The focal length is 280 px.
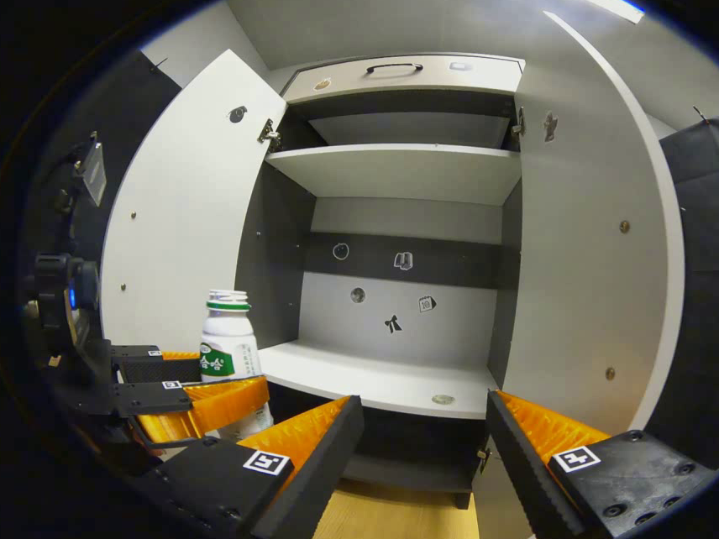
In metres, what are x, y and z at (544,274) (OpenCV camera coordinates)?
(0.187, 0.005, 0.226)

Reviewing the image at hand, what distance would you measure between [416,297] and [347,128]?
0.497 meters

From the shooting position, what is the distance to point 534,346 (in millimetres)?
225

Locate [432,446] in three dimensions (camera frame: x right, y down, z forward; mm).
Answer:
(137, 453, 464)

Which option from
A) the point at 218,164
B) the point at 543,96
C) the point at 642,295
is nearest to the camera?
the point at 642,295

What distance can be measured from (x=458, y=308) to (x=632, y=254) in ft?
1.535

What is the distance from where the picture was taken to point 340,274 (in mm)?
635

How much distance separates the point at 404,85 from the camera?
1.262 feet

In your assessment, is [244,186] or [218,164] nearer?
[218,164]

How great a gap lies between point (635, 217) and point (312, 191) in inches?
25.71

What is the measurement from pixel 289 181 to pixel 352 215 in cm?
18.0

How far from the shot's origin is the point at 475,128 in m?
0.480

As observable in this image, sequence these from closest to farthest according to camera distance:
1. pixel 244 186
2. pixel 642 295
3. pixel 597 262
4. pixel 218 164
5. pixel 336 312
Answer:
1. pixel 642 295
2. pixel 597 262
3. pixel 218 164
4. pixel 244 186
5. pixel 336 312

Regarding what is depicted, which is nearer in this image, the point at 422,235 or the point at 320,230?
the point at 422,235

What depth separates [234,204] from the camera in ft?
1.396

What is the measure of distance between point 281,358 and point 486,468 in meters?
0.435

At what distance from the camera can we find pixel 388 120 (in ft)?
1.709

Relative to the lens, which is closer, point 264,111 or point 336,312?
point 264,111

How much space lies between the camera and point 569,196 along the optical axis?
0.173 metres

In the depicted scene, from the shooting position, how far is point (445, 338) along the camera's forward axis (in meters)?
0.544

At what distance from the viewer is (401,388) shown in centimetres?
40.5

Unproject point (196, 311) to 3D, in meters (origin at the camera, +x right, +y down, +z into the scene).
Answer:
(-0.267, 0.070, 0.368)

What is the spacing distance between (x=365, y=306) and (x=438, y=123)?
1.646ft
